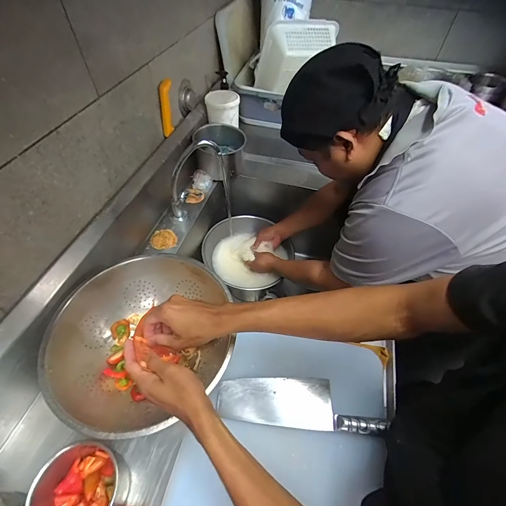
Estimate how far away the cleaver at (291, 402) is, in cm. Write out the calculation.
Opposite edges: (216, 408), (387, 420)
Physical span ~ 31.6 cm
Span in the image = sqrt((387 - 216)**2 + (420 - 408)**2) = 171 px
Focal length ~ 280 px
Depth = focal length * physical span / span in the image = 280 * 31.6 / 171 = 51.7 cm
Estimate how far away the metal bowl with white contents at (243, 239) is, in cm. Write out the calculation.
Opposite edges: (201, 252), (294, 252)
Physical span ~ 33.1 cm
Span in the image = 294 - 201 = 93 px
Depth = focal length * physical span / span in the image = 280 * 33.1 / 93 = 99.7 cm
